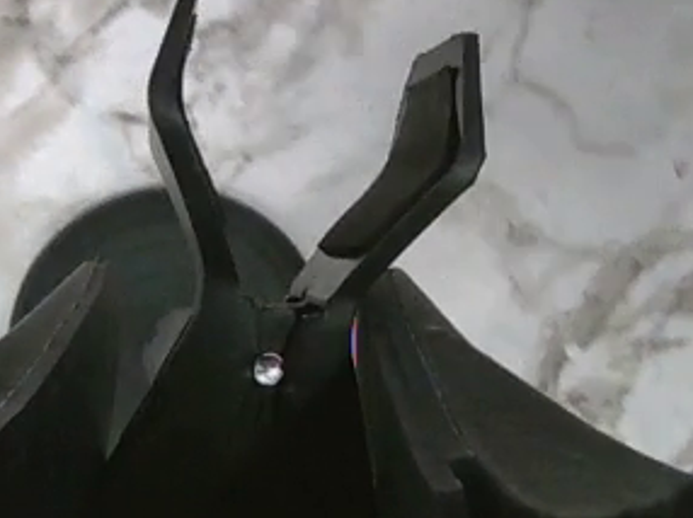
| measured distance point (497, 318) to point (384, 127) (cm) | 9 |
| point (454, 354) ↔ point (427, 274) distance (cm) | 26 |
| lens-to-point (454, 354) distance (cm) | 11 |
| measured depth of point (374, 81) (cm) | 35 |
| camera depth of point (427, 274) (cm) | 36 |
